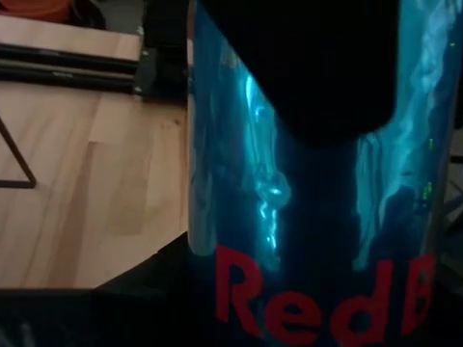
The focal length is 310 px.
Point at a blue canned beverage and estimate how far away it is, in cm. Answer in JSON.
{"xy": [314, 222], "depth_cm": 5.3}
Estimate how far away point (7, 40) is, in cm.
54.8
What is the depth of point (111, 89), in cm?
53.5
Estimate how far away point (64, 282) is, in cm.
34.2
